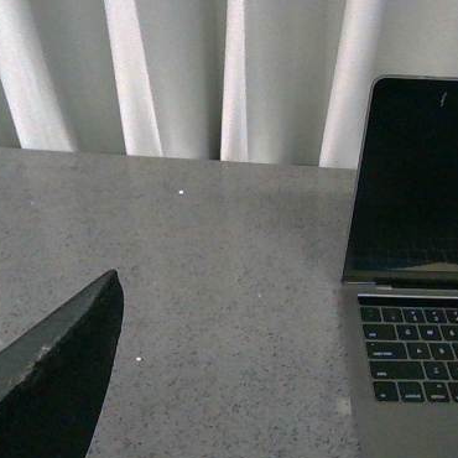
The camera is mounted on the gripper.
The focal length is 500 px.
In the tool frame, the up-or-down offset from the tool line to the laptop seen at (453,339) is 24.7 centimetres down.
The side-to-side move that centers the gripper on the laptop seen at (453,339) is 13.8 centimetres right.
